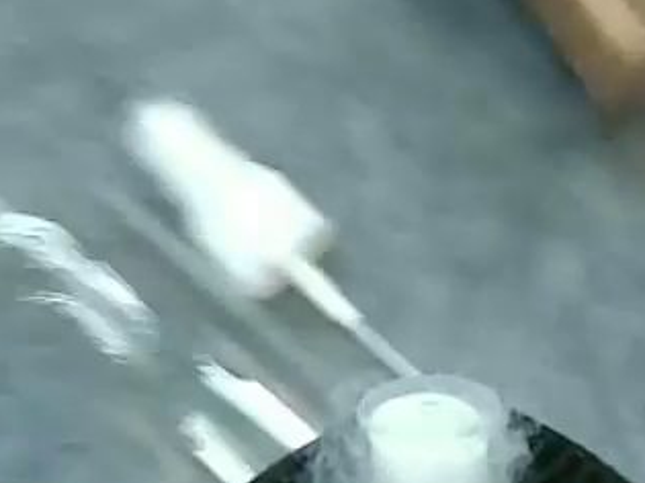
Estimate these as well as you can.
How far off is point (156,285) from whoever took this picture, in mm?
Approx. 209 mm.

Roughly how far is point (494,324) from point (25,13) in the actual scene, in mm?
Approx. 123 mm.

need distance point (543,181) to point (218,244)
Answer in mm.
Approx. 69 mm.

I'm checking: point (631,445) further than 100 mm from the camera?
Yes.

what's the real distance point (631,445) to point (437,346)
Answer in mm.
Approx. 46 mm.

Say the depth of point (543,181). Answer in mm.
Approx. 194 mm.

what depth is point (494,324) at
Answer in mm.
Approx. 194 mm.

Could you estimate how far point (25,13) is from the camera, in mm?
Approx. 216 mm.

